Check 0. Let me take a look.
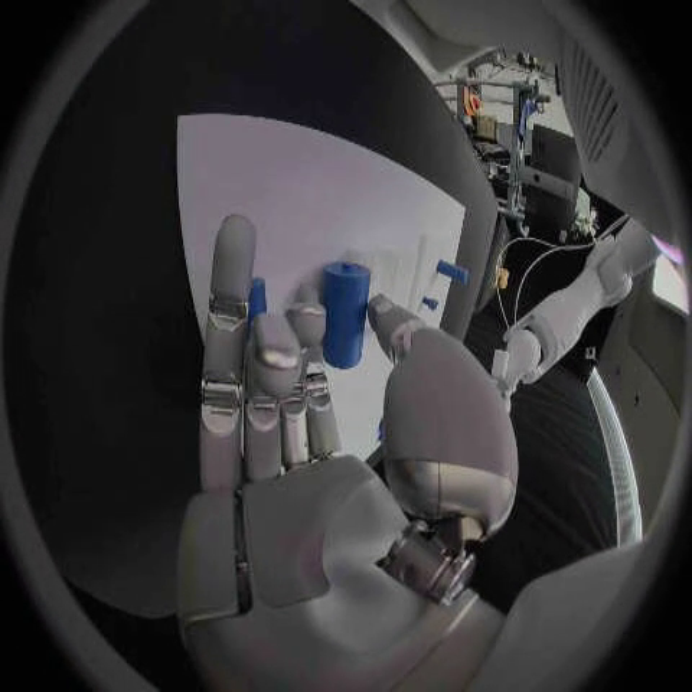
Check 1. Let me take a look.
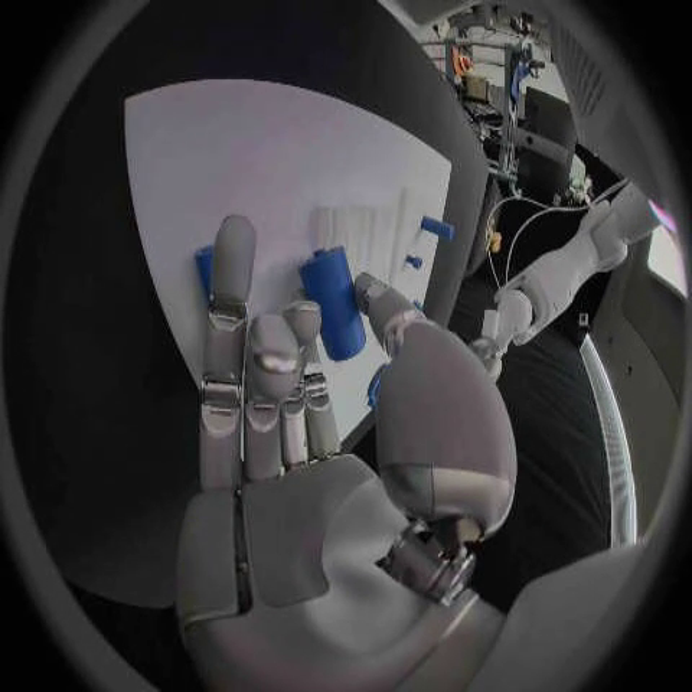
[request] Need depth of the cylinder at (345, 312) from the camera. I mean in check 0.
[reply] roughly 5.0 inches
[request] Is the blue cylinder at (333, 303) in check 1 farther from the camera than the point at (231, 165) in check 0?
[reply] yes
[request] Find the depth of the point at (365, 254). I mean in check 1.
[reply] roughly 7.3 inches
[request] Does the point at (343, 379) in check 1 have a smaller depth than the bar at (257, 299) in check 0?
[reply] no
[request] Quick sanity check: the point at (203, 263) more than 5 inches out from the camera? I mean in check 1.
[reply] no
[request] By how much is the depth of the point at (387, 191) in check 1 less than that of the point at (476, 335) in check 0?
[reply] 69.6 inches
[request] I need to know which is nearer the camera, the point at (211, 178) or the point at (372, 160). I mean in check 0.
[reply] the point at (211, 178)
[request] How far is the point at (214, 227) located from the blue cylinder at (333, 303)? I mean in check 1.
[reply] roughly 3.3 inches
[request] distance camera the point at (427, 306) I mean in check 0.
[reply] roughly 10.8 inches
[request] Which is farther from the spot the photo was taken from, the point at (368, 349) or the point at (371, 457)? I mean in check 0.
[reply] the point at (371, 457)
